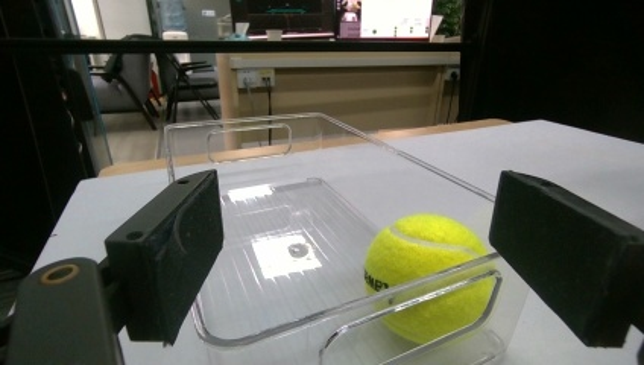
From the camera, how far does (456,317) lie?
0.16 meters

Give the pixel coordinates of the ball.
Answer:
[426,274]
